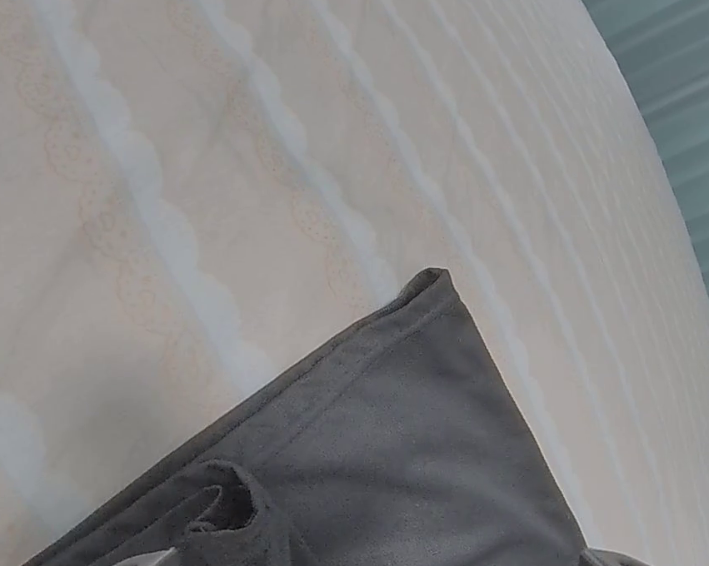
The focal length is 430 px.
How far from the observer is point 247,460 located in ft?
0.446

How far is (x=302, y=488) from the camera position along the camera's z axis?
0.143 m

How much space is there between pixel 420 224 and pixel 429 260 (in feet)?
0.070

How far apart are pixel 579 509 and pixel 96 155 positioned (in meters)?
0.349

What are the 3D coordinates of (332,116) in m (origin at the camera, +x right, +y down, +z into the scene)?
(-0.011, -0.086, 0.220)

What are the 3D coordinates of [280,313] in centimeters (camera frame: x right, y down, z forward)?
(-2.9, 1.1, 16.6)

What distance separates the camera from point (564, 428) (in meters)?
0.273

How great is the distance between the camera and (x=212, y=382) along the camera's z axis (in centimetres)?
14.1

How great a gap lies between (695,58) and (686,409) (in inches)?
44.31

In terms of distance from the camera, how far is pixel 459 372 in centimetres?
21.1

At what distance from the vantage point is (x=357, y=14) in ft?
0.881

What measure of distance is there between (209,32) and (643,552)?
533 mm

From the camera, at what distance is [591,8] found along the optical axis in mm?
1167

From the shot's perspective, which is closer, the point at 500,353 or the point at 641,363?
the point at 500,353

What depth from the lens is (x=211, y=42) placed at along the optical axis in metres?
0.187

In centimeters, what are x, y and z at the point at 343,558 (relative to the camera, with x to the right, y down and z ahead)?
(-0.5, 10.2, 14.1)

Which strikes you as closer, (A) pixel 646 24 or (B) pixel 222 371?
(B) pixel 222 371

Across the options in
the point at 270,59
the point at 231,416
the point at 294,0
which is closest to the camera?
the point at 231,416

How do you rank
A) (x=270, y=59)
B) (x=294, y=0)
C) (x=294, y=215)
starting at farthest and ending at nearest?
(x=294, y=0) > (x=270, y=59) > (x=294, y=215)

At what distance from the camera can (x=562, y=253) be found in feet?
1.140

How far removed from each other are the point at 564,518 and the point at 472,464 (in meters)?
0.102

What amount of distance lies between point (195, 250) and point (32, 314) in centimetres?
5.9

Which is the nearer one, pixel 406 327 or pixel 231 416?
pixel 231 416
